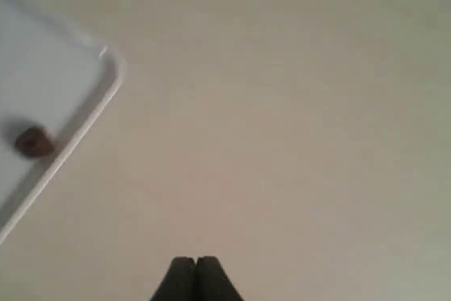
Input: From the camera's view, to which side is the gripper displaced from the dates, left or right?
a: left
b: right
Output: b
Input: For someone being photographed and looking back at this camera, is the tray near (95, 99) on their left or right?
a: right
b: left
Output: a
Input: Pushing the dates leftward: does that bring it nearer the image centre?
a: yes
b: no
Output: b
